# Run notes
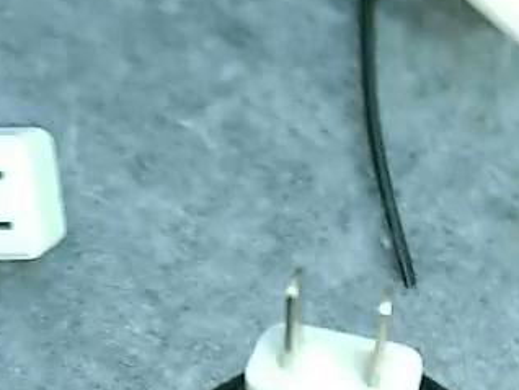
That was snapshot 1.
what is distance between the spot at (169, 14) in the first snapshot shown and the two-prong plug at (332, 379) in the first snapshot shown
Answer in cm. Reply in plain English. Close to 10 cm.
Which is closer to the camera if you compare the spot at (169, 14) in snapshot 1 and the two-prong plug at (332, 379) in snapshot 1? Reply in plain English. It's the two-prong plug at (332, 379) in snapshot 1.
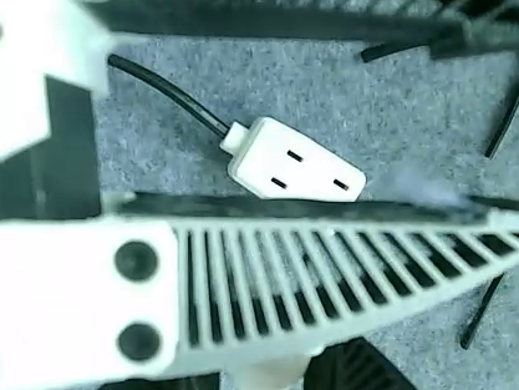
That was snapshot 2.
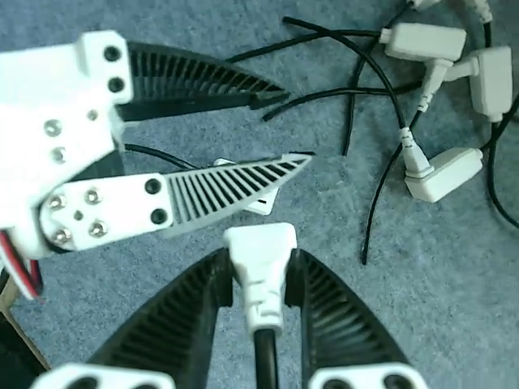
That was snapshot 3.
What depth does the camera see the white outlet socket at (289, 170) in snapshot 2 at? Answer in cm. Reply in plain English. Somewhere near 22 cm.
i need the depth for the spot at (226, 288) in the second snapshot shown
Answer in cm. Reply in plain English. About 7 cm.
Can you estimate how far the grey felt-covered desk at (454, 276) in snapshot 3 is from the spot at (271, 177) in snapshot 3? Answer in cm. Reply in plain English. That's roughly 24 cm.
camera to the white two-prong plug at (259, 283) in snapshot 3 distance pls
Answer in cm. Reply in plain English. 12 cm.
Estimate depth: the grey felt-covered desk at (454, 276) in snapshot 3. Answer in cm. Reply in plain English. Close to 30 cm.
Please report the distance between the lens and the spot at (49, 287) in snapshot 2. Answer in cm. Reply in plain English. Looks like 6 cm.
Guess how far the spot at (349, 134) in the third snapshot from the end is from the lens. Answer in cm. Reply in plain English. Looks like 18 cm.
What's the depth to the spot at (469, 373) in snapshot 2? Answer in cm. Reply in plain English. Close to 26 cm.
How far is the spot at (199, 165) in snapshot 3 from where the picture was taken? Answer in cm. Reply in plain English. 27 cm, roughly.
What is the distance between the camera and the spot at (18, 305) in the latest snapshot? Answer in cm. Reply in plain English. 26 cm, roughly.
